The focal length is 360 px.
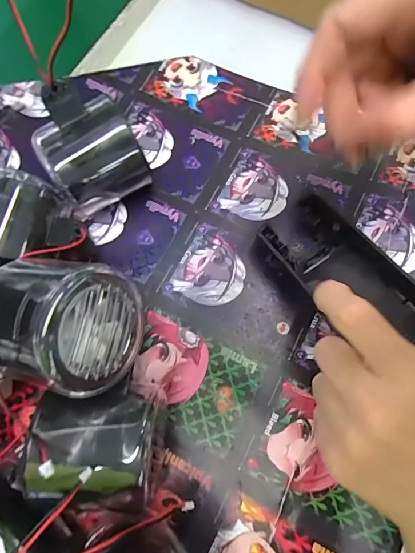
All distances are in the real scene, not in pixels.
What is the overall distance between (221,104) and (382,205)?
13.9cm

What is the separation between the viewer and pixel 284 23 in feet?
0.954

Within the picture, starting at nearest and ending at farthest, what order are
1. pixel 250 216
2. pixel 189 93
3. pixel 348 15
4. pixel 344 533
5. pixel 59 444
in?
pixel 348 15 < pixel 59 444 < pixel 344 533 < pixel 250 216 < pixel 189 93

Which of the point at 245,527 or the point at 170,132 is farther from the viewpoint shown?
the point at 170,132

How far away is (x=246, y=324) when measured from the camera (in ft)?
0.723

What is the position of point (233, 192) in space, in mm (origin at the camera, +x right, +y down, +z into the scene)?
(18, -59, 249)

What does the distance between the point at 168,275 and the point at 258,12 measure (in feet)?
0.785

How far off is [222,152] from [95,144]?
0.095 metres

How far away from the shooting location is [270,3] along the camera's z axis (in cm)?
30.1

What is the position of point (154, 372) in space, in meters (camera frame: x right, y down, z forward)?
(-0.032, 0.057, 0.213)

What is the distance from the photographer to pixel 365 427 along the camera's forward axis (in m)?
0.147

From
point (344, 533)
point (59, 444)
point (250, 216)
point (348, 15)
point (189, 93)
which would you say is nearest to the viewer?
point (348, 15)

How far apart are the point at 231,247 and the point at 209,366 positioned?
78mm

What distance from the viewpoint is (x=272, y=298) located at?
0.224 m

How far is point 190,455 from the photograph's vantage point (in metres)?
0.200

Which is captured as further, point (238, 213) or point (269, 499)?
point (238, 213)

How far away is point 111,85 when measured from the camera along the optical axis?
27.3 centimetres

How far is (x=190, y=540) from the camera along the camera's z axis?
7.28 inches

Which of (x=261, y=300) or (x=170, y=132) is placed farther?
(x=170, y=132)

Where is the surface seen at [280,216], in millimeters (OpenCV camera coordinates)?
(50, -40, 240)

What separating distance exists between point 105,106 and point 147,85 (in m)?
0.088

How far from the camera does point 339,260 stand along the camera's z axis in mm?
215
